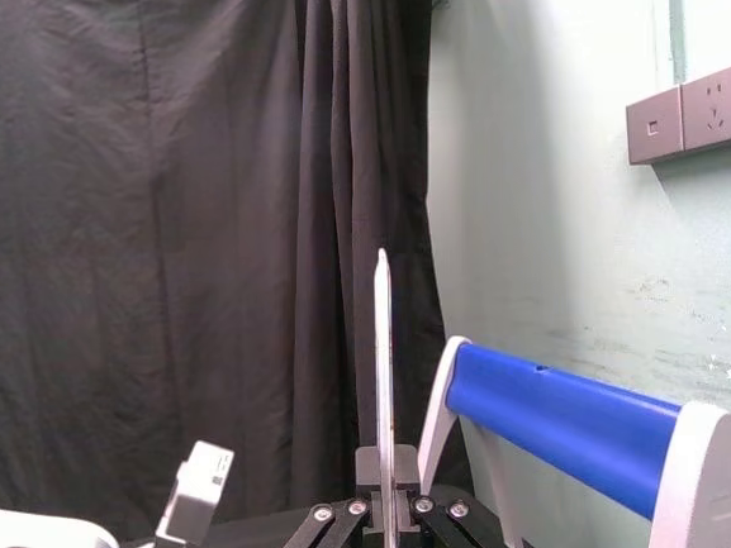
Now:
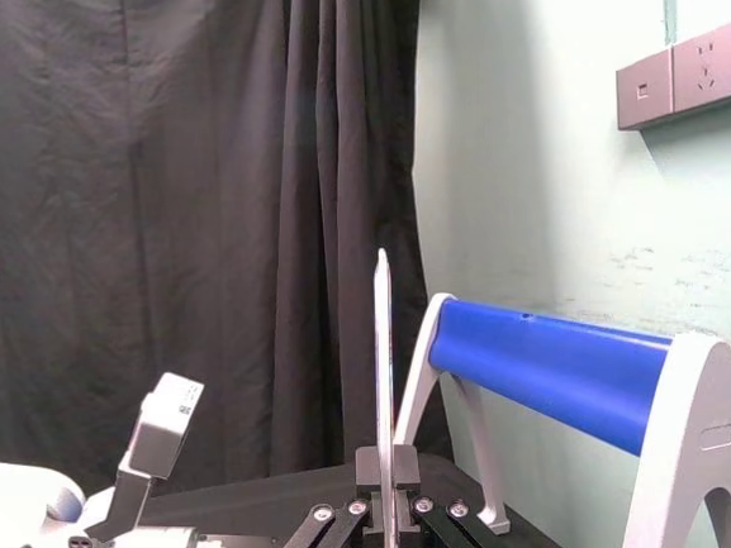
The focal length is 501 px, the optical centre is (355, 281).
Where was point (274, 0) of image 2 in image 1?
[289, 36]
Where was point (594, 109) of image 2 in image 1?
[606, 142]
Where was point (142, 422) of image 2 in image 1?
[179, 493]
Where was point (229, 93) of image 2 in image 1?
[247, 126]
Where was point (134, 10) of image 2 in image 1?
[155, 49]
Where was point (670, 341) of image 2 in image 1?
[680, 408]
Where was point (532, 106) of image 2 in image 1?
[544, 137]
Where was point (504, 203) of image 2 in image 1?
[519, 230]
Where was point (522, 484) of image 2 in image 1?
[542, 510]
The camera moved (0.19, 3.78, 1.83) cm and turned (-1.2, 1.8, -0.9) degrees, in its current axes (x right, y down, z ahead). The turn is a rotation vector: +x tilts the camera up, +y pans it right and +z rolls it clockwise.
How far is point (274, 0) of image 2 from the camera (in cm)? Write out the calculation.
Match in image 1: (289, 36)
Lens distortion: small
With the camera's turn undone = (289, 36) rotated by (1.2, -1.8, 0.9) degrees = (276, 21)
Shift in y = 21 − 0 = 21 px
Pixels from centre = 21 − 281 = -260 px
Depth = (focal length × move down − pixels from centre × move ahead) ÷ shift = (501 × 3.78 − (-260) × 1.83) ÷ 21 = (1893.78 − (-475.8)) ÷ 21 = 2369.58 ÷ 21 = 112.8 cm
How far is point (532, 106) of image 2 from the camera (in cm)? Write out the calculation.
Match in image 1: (544, 137)
Lens distortion: small
With the camera's turn undone = (544, 137) rotated by (1.2, -1.8, 0.9) degrees = (530, 130)
Shift in y = 130 − 106 = 24 px
Pixels from centre = 130 − 281 = -151 px
Depth = (focal length × move down − pixels from centre × move ahead) ÷ shift = (501 × 3.78 − (-151) × 1.83) ÷ 24 = (1893.78 − (-276.33)) ÷ 24 = 2170.11 ÷ 24 = 90.4 cm
